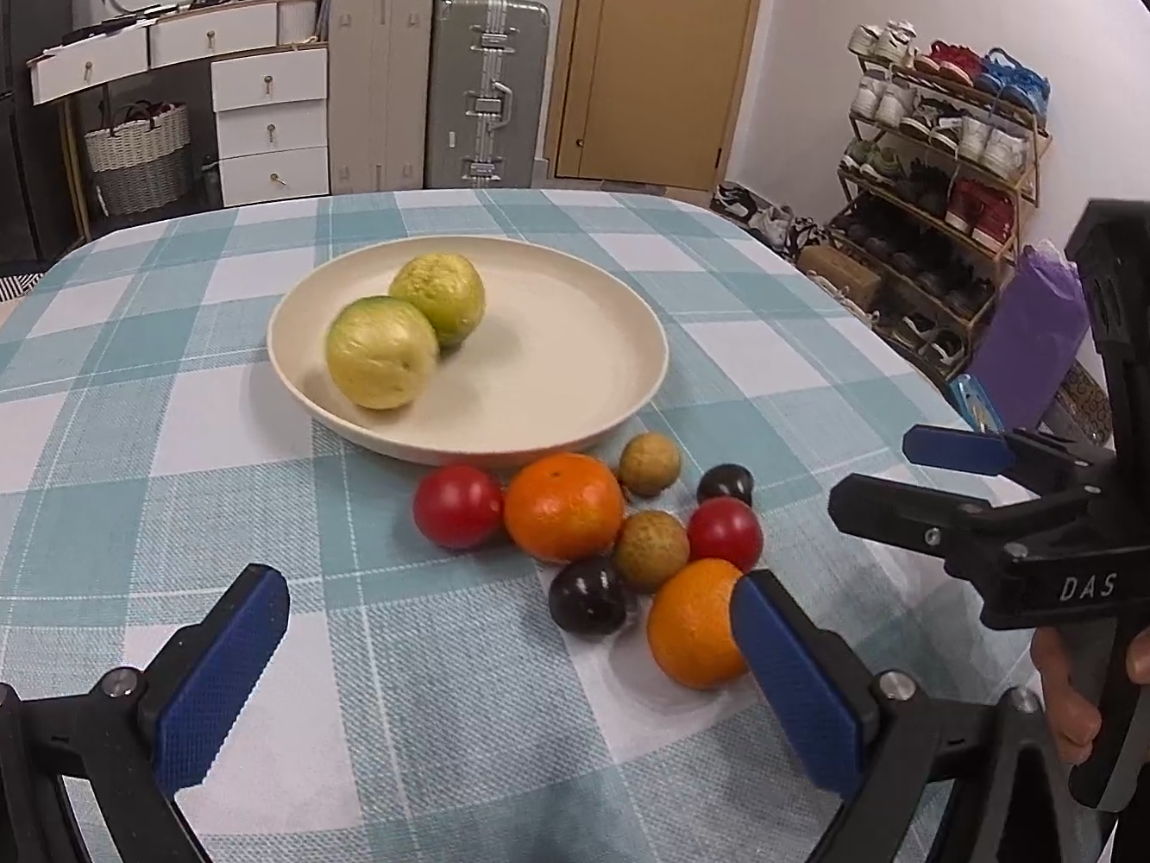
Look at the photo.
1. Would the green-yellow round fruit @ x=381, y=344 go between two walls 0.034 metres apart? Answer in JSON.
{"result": false}
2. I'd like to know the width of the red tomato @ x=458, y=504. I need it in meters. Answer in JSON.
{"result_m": 0.034}
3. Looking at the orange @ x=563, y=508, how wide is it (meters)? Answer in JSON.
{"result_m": 0.044}
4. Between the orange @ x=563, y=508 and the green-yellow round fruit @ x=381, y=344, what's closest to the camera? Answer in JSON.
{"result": "orange"}
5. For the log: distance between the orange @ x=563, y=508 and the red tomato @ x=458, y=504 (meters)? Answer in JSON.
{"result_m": 0.039}
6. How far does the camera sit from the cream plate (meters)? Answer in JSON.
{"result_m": 0.308}
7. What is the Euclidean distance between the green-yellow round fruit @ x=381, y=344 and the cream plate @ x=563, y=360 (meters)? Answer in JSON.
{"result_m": 0.118}
